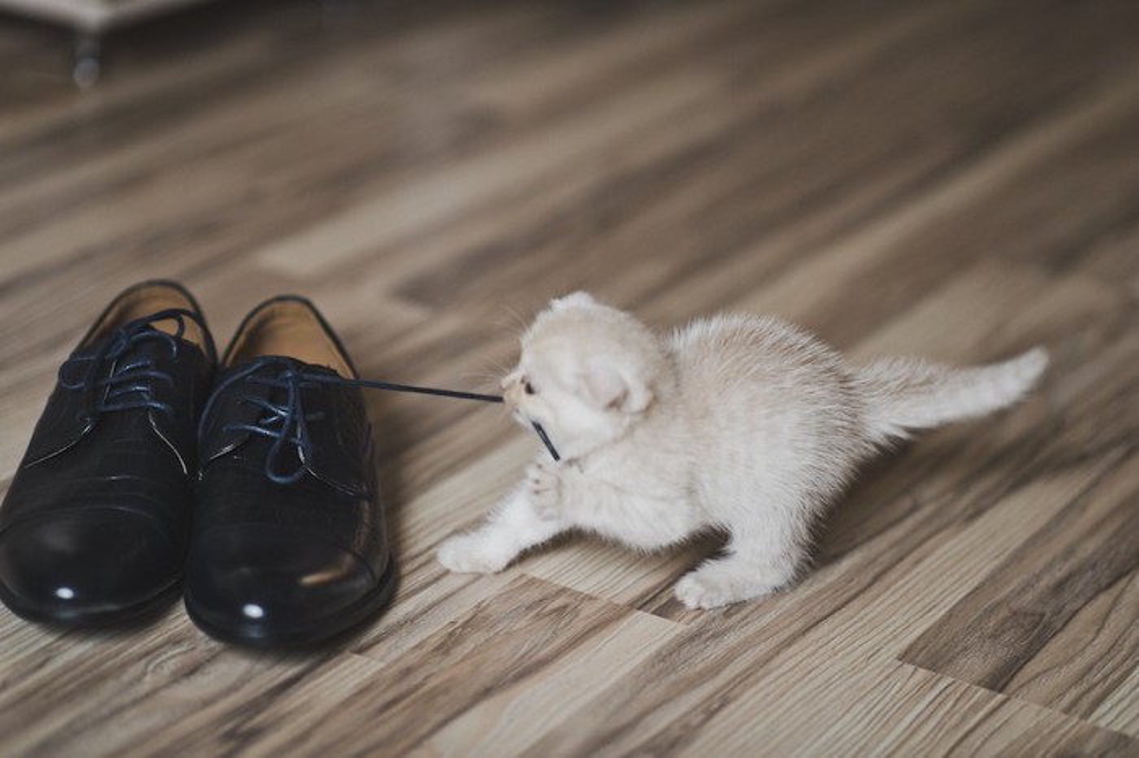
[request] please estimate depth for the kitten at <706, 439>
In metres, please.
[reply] 1.165 meters
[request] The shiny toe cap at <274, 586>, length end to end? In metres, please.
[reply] 0.103 meters
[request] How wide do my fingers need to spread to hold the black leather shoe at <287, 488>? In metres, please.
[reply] 0.101 meters
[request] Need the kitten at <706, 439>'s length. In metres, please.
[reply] 0.347 meters
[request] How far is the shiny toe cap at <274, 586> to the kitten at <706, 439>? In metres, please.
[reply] 0.251 meters
